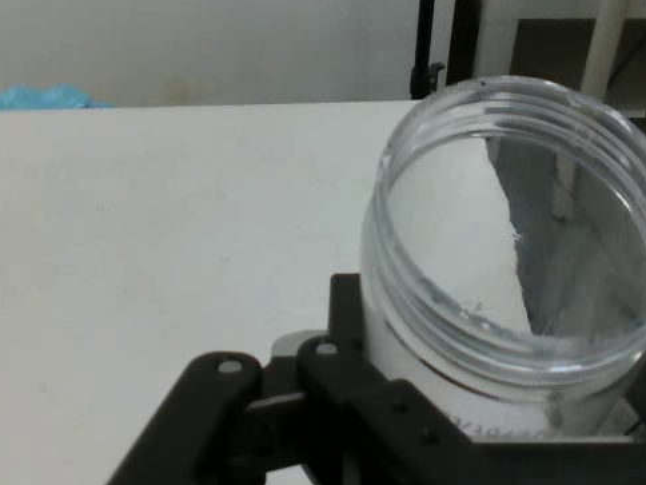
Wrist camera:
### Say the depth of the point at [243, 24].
121.9cm

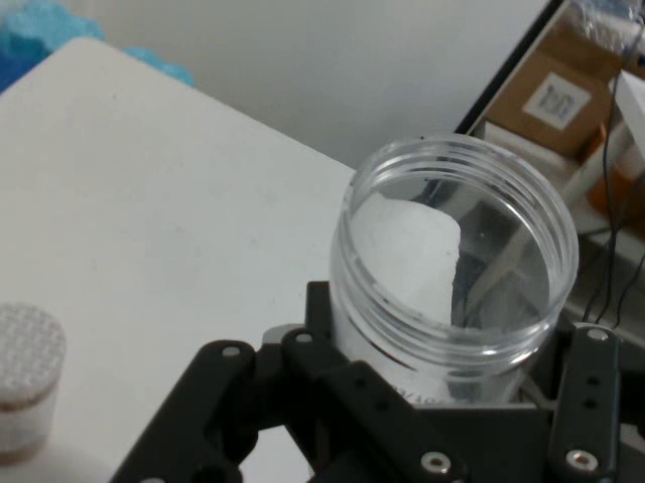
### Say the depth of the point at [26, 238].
58.5cm

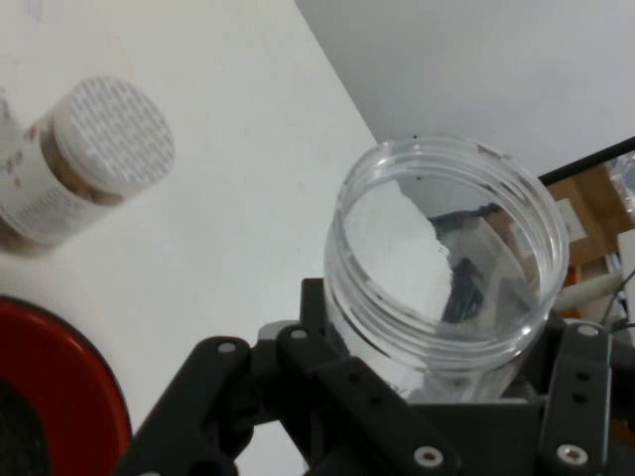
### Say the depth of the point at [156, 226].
47.5cm

